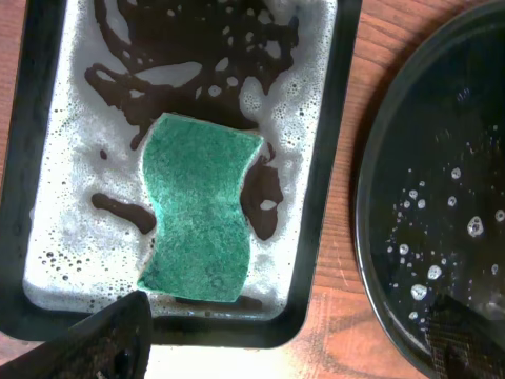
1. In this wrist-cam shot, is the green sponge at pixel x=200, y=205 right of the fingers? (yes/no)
No.
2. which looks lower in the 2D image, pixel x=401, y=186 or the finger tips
The finger tips.
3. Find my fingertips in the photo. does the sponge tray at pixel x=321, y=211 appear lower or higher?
Higher.
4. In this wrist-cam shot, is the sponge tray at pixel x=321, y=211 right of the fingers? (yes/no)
Yes.
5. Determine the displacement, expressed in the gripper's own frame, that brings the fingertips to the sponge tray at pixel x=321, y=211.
Right by 2.4 cm; down by 5.5 cm; forward by 15.3 cm.
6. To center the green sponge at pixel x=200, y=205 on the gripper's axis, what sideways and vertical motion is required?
Left by 5.8 cm; down by 3.4 cm.
